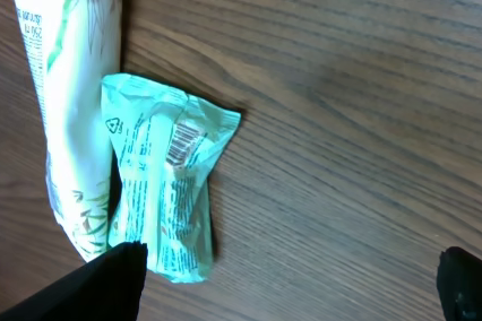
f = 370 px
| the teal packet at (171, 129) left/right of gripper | left |
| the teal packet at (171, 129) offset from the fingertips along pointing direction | 11 centimeters |
